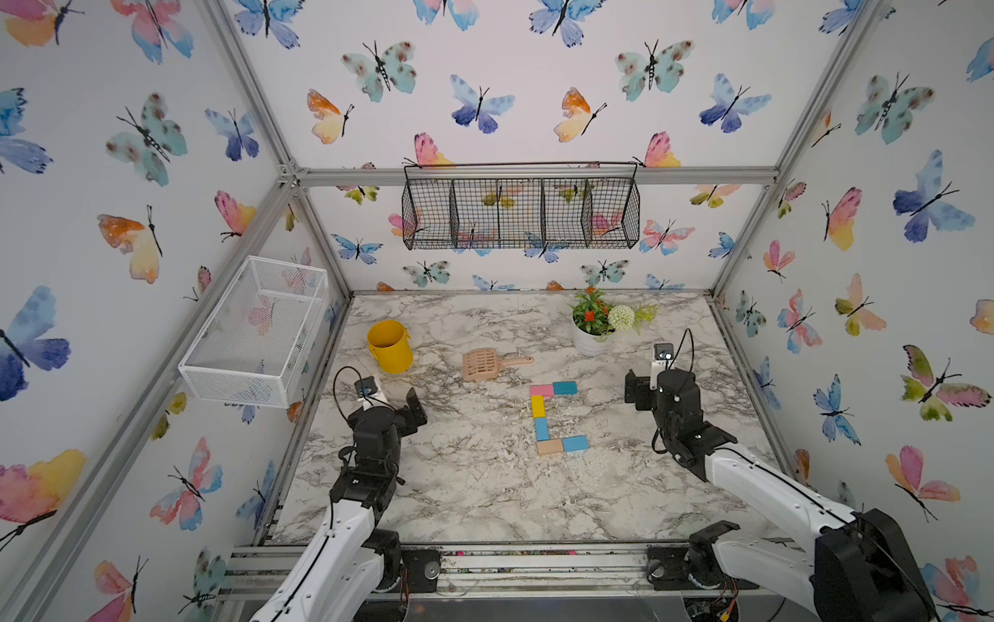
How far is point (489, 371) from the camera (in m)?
1.029
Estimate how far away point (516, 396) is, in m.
1.002
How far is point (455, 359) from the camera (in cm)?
107.6
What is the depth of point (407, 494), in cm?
85.0
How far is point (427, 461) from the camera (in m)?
0.896
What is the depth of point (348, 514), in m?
0.552
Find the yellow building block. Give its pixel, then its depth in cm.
(538, 408), 97.2 cm
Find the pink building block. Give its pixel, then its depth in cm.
(545, 391), 100.6 cm
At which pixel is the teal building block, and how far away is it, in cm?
(560, 387), 101.0 cm
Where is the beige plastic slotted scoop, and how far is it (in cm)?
(479, 364), 105.0 cm
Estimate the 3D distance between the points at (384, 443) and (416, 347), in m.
0.491
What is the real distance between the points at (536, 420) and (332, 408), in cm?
51.5
